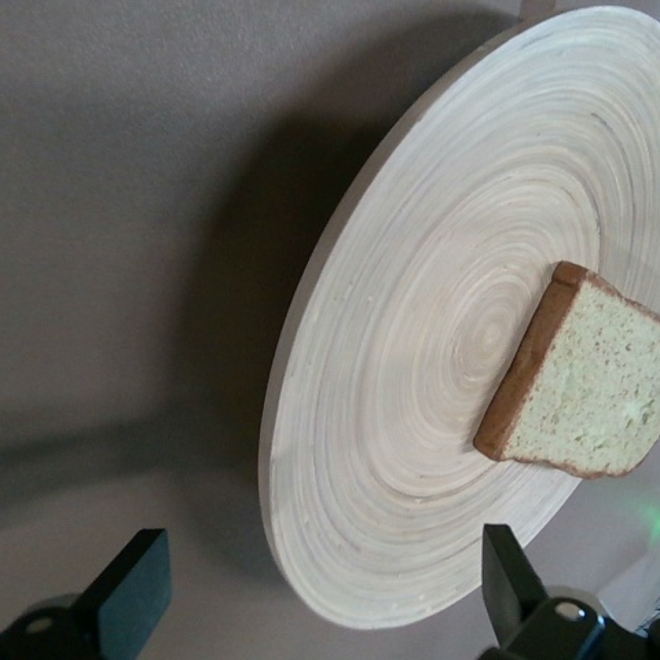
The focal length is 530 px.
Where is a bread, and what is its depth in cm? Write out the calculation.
Location: (587, 395)
Edge pixels: (553, 465), (633, 301)
Apparent size = sqrt((633 - 553)**2 + (465 - 301)**2) = 182 px
Physical size ~ 10.8 cm
Depth = focal length * physical size / apparent size = 530 * 10.8 / 182 = 31.5 cm
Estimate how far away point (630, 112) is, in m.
0.246
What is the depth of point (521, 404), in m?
0.293
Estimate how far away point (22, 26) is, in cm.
11.9
